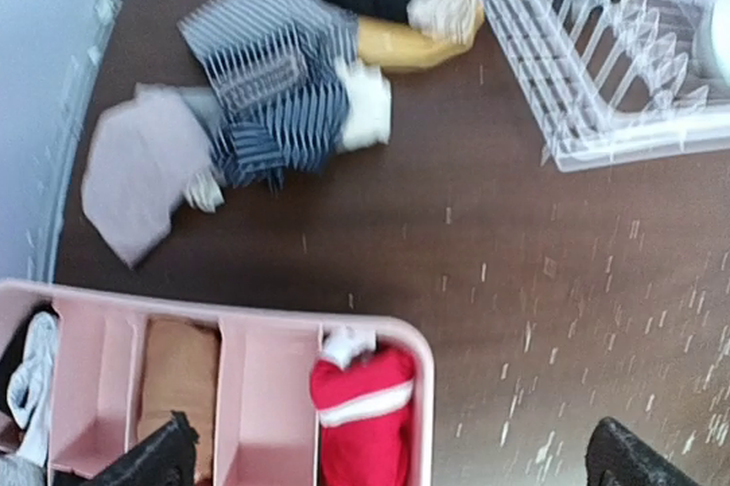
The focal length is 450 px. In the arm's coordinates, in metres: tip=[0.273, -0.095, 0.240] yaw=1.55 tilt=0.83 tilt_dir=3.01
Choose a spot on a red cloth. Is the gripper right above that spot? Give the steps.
Red cloth: at (362, 401)
Going straight down, the gripper lands at: (360, 416)
Error right in the image ≈ 0.001 m
Error up in the image ≈ 0.009 m
Image right, in the arm's axes = (cos(yaw), sin(yaw)) = (cos(1.55), sin(1.55)) = (0.021, 1.000)
Image up, in the arm's axes = (-sin(yaw), cos(yaw)) = (-1.000, 0.021)
Move = error right × image right + error up × image up = 0.001 × (0.021, 1.000) + 0.009 × (-1.000, 0.021) = (-0.009, 0.001) m
Goal = tip + move = (0.273, -0.095) + (-0.009, 0.001) = (0.264, -0.094) m
Distance to move = √((-0.009)² + 0.001²) = 0.009 m
Lined up (within 0.02 m)? 0.009 < 0.02, so yes
